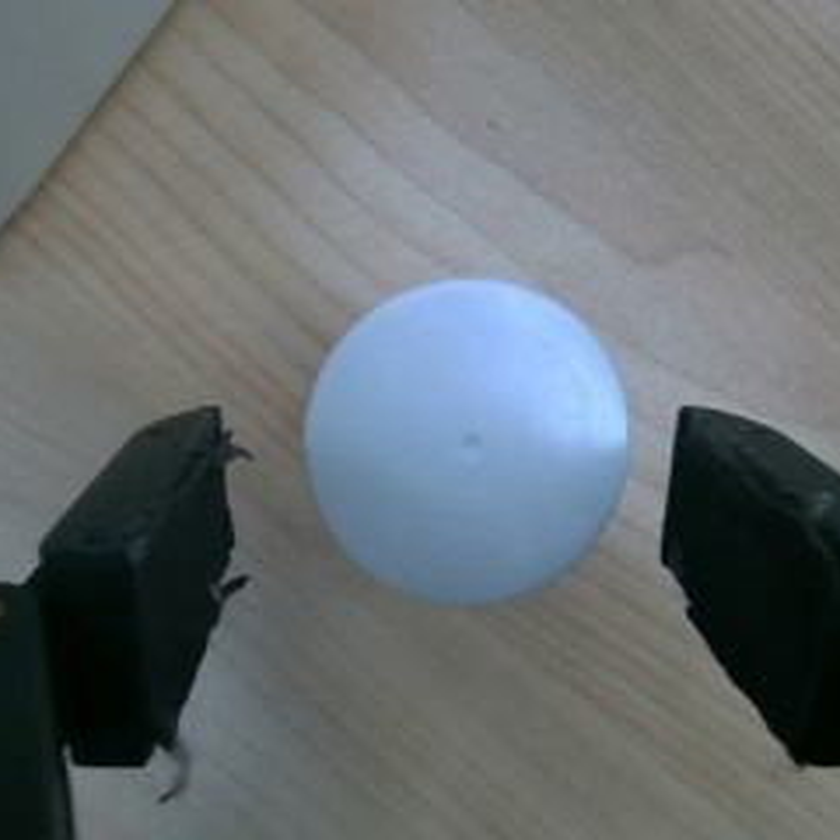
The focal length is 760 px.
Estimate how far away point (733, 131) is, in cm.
14.1
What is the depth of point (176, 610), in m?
0.078
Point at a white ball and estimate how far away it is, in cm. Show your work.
Location: (467, 449)
Edge pixels: (467, 281), (467, 603)
Size in pixels = 603 - 281 = 322 px
Actual size ≈ 3.9 cm
Distance from the camera = focal length · actual size / size in pixels = 760 · 3.9 / 322 = 9.2 cm
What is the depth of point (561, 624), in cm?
14.7
